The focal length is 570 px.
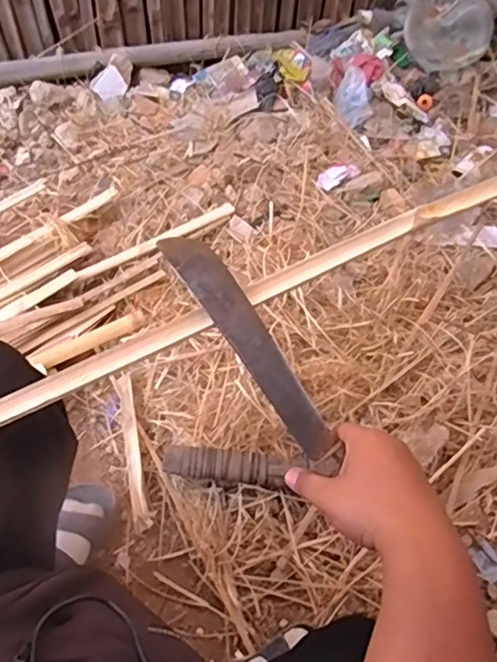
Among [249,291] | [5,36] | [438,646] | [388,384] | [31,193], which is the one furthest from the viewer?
[5,36]

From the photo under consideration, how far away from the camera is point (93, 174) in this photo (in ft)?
3.78

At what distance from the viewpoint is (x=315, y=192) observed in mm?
1154

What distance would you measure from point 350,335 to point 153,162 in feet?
1.83

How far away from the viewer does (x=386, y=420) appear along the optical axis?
874 millimetres

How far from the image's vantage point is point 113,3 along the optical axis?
1239 mm

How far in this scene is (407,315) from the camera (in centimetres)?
96.8

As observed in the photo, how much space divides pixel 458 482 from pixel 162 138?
35.28 inches

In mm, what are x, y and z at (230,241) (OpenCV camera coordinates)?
(-34, -166, 1070)

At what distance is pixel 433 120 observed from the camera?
1294 millimetres

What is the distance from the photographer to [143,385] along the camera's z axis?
2.946ft

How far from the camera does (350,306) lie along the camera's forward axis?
37.63 inches

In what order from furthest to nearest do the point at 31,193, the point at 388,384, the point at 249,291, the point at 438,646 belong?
the point at 31,193, the point at 388,384, the point at 249,291, the point at 438,646

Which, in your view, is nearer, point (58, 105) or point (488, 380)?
point (488, 380)

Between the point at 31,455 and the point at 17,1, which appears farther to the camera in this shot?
the point at 17,1

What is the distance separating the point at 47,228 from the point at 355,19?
949 millimetres

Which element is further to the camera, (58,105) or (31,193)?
(58,105)

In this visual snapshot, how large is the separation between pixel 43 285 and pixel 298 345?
450 millimetres

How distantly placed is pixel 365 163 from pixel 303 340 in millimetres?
485

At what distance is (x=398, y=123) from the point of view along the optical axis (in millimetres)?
1283

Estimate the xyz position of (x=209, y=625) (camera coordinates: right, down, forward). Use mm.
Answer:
(-52, 397, 753)

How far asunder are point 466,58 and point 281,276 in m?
1.19

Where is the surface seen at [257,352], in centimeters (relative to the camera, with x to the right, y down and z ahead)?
(0.7, 1.8, 46.2)
